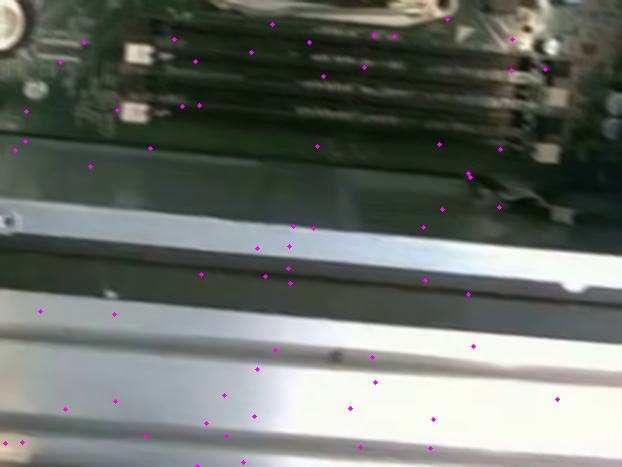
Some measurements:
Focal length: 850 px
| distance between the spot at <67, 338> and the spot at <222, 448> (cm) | 8.1 |
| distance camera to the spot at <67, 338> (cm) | 36.2 |
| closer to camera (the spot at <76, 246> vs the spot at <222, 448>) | spot at <76, 246> |
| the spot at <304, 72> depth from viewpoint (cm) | 31.3 |
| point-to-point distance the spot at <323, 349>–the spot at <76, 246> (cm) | 20.6 |
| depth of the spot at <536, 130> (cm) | 31.0 |
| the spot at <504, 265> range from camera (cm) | 17.6 |
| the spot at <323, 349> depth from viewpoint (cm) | 36.7 |
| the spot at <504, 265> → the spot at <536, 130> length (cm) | 14.7 |
